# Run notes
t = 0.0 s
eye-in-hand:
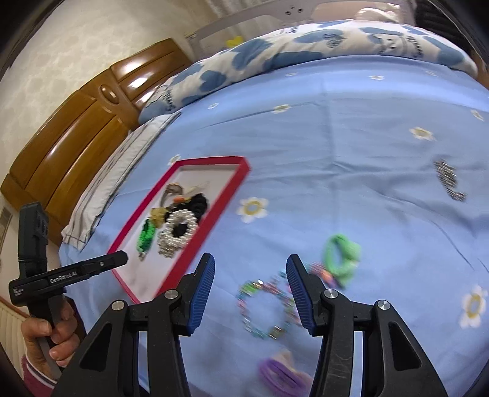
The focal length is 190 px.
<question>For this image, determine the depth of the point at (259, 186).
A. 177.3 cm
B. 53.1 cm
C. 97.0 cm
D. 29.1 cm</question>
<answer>D</answer>
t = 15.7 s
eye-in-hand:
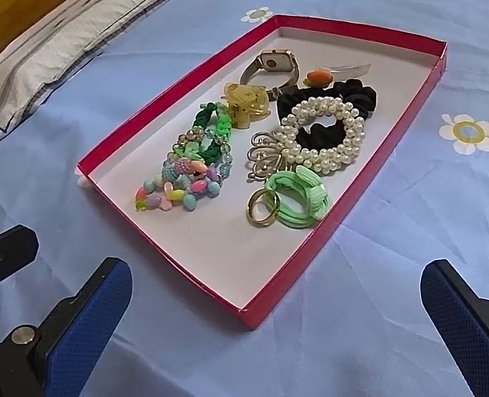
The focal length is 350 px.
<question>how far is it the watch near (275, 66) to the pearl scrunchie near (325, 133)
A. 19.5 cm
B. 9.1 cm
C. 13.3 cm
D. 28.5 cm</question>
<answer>C</answer>
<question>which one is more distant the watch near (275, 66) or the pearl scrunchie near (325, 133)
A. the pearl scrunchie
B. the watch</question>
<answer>B</answer>
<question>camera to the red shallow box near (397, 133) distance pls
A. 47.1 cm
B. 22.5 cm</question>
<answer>B</answer>
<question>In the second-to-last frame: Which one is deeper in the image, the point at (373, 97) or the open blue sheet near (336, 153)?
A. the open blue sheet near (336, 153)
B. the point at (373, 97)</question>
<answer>B</answer>
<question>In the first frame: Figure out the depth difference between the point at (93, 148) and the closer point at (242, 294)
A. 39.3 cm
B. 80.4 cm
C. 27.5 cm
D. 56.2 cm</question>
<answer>D</answer>
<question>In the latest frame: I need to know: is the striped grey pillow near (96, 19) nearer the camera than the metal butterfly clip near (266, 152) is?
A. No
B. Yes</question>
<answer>A</answer>
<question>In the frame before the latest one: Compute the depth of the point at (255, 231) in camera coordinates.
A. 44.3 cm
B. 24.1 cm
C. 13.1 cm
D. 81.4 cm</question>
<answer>B</answer>
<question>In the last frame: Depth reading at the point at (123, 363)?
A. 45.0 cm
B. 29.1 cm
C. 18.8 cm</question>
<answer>C</answer>
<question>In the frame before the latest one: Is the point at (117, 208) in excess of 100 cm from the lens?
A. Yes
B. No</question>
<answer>B</answer>
